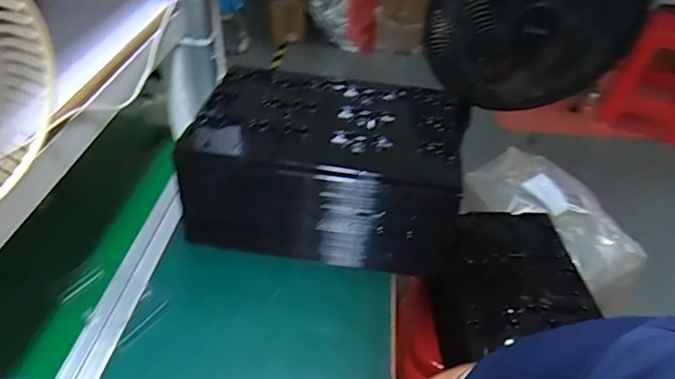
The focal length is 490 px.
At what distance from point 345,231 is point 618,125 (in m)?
2.15

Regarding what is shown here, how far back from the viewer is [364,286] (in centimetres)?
62.3

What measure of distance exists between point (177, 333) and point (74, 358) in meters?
0.10

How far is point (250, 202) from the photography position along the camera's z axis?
60.2 cm

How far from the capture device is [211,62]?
0.77m

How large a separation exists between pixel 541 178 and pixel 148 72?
778 mm

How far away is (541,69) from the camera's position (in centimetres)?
98.9

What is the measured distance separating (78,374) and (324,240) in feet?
0.99

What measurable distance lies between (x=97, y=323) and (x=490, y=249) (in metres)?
0.63

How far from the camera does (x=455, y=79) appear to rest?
930 mm

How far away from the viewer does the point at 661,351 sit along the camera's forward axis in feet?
0.70

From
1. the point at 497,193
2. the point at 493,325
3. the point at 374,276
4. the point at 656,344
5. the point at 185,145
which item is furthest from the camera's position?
the point at 497,193

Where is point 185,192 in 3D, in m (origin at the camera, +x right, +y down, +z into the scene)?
(-0.186, 0.003, 0.598)

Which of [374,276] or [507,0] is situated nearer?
[374,276]

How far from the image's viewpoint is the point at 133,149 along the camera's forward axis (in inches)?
36.37

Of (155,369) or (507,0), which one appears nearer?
(155,369)

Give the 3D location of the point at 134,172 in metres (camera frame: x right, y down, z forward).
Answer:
(-0.387, -0.033, 0.937)

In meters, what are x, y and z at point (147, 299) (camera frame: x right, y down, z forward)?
(-0.220, 0.128, 0.568)

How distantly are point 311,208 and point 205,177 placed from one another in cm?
13.1

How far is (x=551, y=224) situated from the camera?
3.116 feet

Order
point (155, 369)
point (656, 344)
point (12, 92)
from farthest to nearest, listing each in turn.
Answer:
point (155, 369)
point (12, 92)
point (656, 344)

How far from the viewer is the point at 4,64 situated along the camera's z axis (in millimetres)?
355
